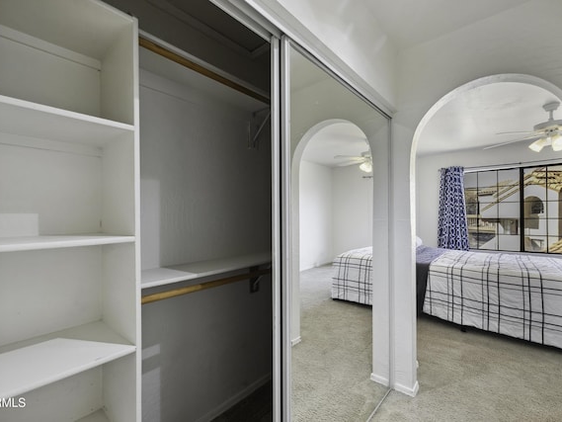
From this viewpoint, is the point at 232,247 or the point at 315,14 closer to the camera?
the point at 315,14

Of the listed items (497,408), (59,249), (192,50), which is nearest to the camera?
(59,249)

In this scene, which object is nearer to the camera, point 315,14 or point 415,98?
point 315,14

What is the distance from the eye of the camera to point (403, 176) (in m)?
1.94

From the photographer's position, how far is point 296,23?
107 centimetres

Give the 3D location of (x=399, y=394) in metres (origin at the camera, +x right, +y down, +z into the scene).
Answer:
(0.84, 1.30, 1.96)

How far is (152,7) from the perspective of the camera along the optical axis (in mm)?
1149

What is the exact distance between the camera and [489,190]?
17.4 feet

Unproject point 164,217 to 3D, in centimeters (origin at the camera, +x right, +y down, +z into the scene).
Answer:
(-55, 3, 125)

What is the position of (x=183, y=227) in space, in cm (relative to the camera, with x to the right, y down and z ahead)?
(-48, 8, 132)

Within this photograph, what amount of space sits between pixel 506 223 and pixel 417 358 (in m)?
4.09

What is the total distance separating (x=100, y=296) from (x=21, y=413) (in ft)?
1.22

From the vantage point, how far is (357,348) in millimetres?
1804

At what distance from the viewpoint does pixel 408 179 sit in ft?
6.28

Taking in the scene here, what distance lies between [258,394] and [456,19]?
2472 millimetres

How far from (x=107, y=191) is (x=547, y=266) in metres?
4.19

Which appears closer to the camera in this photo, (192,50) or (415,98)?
(192,50)

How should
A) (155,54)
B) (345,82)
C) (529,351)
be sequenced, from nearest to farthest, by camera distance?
(155,54) < (345,82) < (529,351)

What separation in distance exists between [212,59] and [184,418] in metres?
1.81

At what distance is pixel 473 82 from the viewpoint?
67.5 inches

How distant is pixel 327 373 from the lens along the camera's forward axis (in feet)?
4.91

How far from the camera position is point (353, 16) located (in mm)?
1460

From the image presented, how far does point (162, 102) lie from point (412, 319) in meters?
2.04
